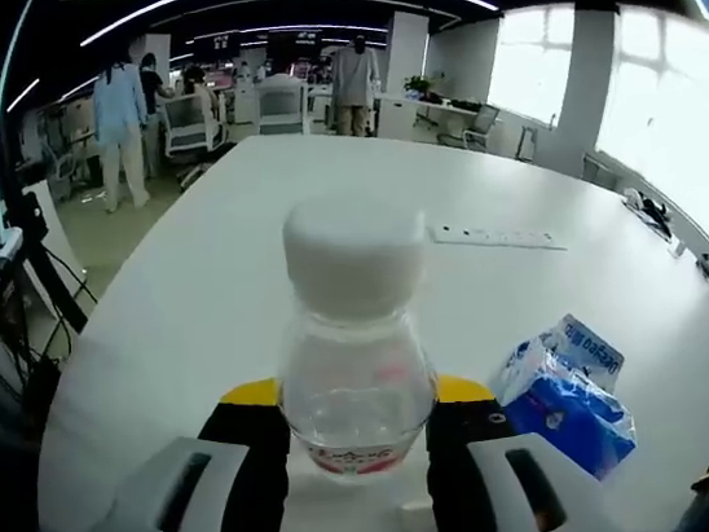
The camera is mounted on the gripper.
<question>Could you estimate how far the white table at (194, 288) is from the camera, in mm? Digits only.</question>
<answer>276</answer>
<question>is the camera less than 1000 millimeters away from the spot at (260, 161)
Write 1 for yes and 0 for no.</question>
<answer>1</answer>
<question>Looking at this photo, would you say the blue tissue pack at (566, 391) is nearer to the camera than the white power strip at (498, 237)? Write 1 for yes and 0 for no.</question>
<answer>1</answer>
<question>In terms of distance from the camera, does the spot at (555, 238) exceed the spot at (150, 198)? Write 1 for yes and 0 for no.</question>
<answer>0</answer>
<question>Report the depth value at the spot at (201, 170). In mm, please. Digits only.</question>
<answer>2280</answer>
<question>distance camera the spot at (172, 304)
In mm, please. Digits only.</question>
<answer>253</answer>
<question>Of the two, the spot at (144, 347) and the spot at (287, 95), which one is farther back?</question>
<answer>spot at (287, 95)</answer>
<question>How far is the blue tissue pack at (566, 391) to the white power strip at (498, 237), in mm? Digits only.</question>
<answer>320</answer>
